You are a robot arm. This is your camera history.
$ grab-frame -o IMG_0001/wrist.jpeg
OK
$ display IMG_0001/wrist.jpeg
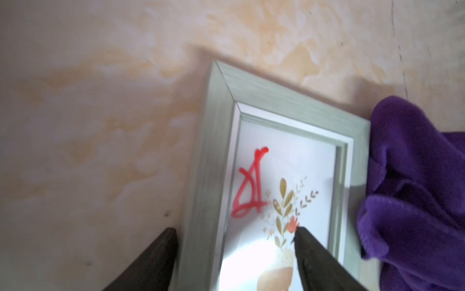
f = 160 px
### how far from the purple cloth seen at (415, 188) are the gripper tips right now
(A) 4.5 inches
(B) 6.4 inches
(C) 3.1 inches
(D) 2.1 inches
(B) 6.4 inches

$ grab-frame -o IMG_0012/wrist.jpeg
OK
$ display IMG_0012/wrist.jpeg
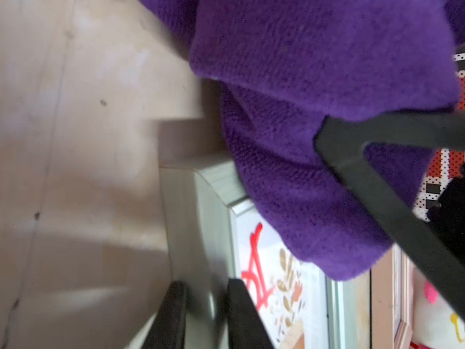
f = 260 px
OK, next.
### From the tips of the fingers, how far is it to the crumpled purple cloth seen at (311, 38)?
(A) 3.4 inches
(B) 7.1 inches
(A) 3.4 inches

